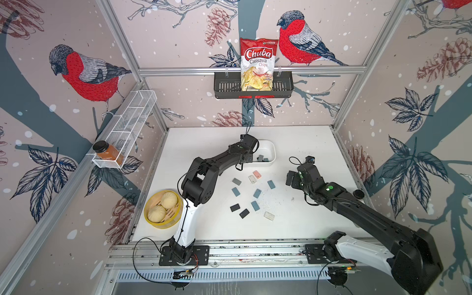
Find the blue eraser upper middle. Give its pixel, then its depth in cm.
(270, 183), 95.8 cm
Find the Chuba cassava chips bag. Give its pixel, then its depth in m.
(258, 54), 0.866 m
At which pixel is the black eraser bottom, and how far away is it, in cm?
(245, 213), 85.5 cm
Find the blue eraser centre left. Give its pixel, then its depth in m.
(235, 190), 0.937 m
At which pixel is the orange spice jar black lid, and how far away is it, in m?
(103, 149), 0.601 m
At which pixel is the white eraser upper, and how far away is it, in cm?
(253, 180), 96.4 cm
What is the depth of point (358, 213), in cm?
50.0
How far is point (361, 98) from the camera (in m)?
1.015
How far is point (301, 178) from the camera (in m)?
0.665
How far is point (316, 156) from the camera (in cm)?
108.0
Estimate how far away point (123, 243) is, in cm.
82.5
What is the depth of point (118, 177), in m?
0.822
